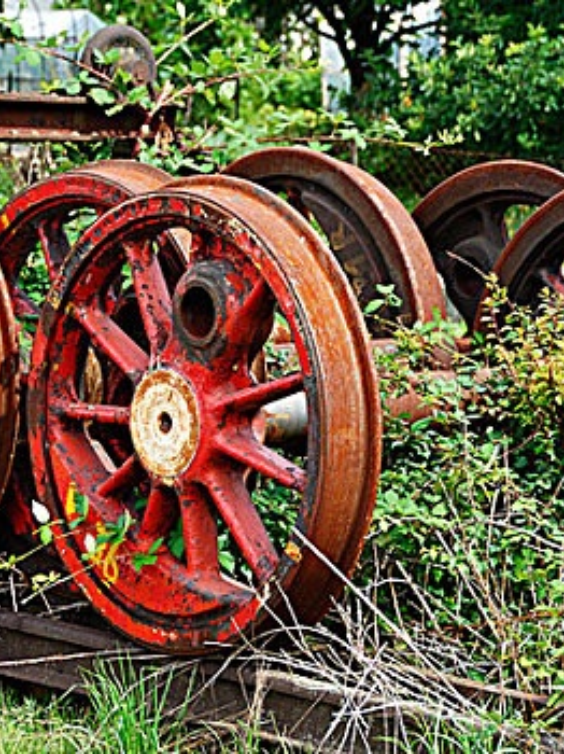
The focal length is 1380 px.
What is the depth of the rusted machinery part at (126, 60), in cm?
620.7
